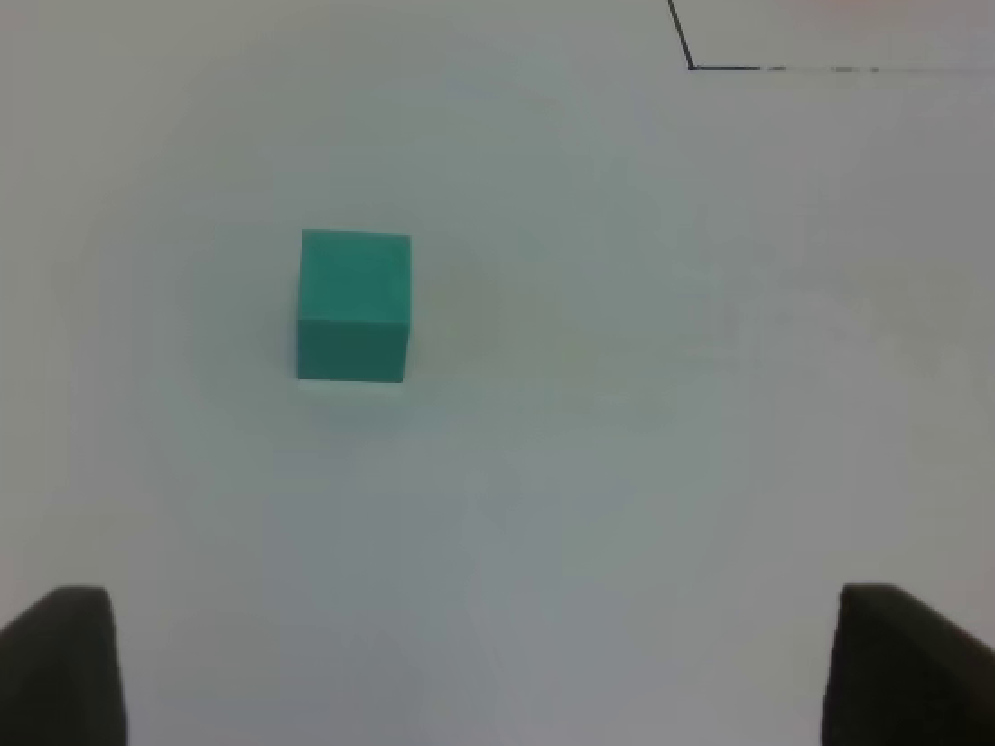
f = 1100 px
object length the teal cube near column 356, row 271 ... 2.1 in
